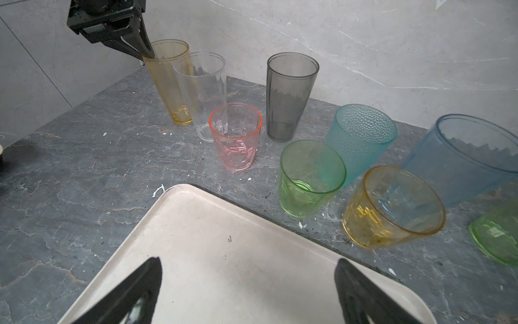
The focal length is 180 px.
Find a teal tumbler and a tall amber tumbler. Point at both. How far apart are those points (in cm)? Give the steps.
Teal tumbler: pixel (353, 120), depth ≈ 27.4 cm
Tall amber tumbler: pixel (170, 49), depth ≈ 35.1 cm
Gap in the image plane ≈ 34.3 cm
Depth gap = 35.1 − 27.4 = 7.7 cm
Total distance = √(gap in the image plane² + depth gap²) = √(34.3² + 7.7²) = 35.2 cm
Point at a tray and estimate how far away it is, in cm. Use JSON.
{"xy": [245, 271], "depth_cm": 23.8}
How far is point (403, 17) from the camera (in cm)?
33.7
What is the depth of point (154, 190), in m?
0.31
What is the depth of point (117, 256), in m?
0.24
